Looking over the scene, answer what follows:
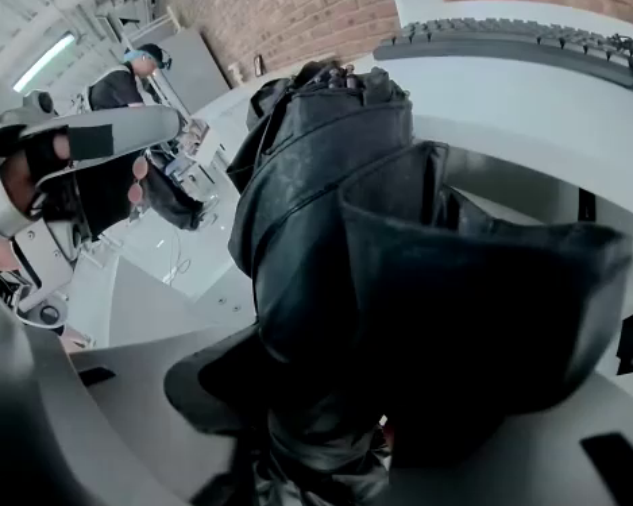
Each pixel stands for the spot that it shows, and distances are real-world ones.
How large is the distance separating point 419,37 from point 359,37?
2.312 feet

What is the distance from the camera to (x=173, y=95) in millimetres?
1368

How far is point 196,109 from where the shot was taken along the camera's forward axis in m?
1.573

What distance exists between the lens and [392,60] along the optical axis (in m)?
0.169

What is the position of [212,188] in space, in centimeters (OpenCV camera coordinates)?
(-113.3, -66.5, 202.7)

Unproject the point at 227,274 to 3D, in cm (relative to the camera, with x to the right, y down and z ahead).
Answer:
(-11.3, 2.9, 25.5)

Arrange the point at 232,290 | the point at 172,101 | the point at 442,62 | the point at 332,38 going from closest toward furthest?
the point at 442,62 → the point at 232,290 → the point at 332,38 → the point at 172,101

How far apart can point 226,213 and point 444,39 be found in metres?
1.720

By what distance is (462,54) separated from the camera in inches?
4.54

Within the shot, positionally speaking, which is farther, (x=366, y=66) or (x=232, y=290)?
(x=232, y=290)

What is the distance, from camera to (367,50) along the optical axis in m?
0.551

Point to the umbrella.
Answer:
(332, 181)

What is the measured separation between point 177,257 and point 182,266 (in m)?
0.168

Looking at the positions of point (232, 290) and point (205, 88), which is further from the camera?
point (205, 88)

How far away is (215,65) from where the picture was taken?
4.617 ft

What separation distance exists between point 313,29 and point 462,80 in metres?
1.030

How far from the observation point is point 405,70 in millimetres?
131

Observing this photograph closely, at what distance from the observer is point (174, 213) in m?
1.486
